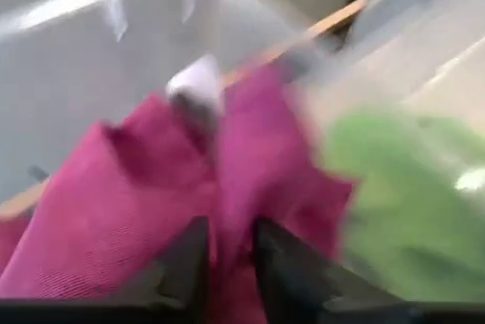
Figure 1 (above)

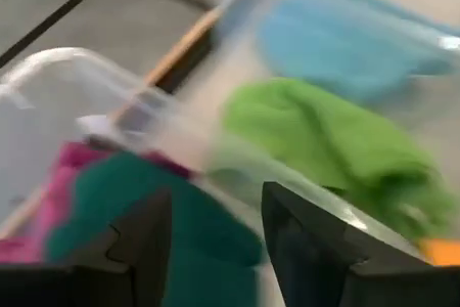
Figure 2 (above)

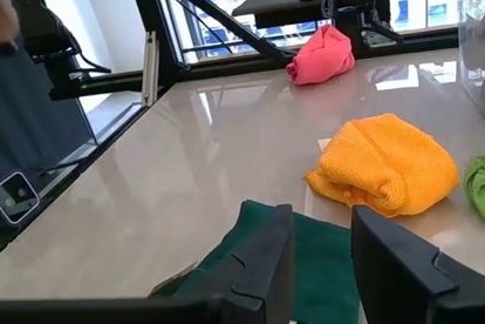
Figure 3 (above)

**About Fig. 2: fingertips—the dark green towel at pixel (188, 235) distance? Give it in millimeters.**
56

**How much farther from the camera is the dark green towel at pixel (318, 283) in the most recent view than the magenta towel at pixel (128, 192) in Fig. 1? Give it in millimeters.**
151

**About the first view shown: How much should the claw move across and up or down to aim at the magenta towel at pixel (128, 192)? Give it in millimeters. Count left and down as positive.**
+33, -15

